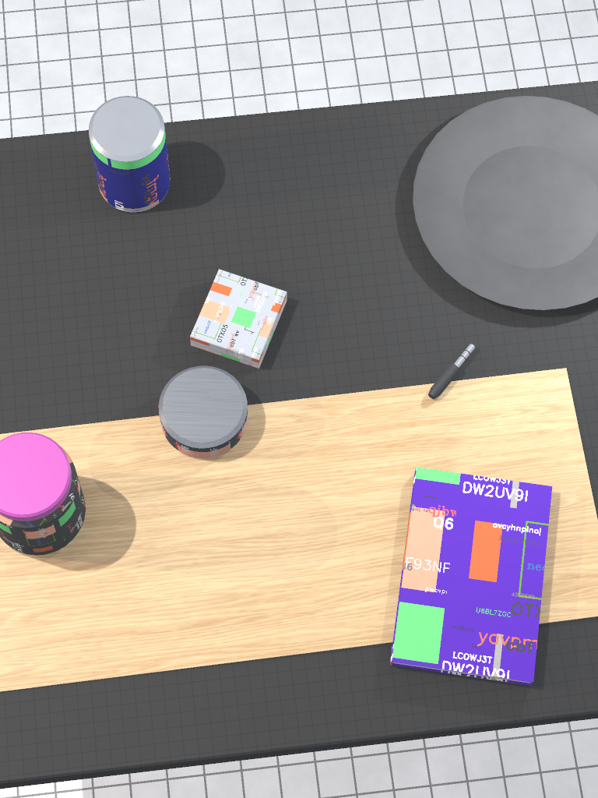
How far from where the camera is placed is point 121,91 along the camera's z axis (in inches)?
100.12

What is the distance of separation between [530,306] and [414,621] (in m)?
0.344

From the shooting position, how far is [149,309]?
1.748m

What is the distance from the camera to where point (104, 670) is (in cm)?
160.6

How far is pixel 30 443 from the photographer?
157.4 centimetres

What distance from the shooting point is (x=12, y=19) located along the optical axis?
2.589 m

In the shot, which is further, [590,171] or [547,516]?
[590,171]

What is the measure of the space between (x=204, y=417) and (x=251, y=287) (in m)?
0.151

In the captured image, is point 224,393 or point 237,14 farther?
point 237,14

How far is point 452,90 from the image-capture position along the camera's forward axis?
2.551 metres

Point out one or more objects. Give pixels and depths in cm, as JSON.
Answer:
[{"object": "box", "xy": [238, 319], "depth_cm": 172.1}]

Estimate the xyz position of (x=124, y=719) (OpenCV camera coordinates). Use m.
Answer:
(-0.158, 0.291, 1.590)

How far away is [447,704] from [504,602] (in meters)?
0.108

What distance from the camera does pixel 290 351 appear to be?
1.733 m

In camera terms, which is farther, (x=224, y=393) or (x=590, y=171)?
(x=590, y=171)

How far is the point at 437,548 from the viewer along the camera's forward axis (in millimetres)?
1640

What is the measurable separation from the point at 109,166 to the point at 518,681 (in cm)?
62.9

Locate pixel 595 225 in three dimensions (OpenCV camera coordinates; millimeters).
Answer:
(302, -177, 1786)
